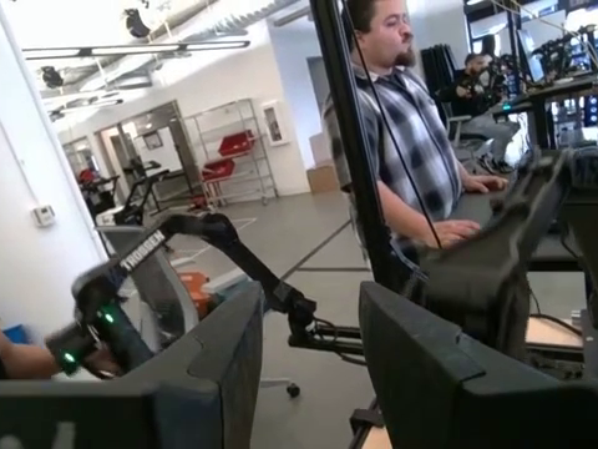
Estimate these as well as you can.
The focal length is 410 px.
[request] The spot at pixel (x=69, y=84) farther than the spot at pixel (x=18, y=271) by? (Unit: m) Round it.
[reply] 2.8
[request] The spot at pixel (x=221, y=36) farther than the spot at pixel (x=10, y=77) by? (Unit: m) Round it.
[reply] 3.2
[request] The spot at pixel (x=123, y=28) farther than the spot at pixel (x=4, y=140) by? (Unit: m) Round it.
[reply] 2.6
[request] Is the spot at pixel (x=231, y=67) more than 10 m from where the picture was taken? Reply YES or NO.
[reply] NO
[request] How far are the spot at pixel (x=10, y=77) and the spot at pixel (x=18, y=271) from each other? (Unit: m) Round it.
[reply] 1.2
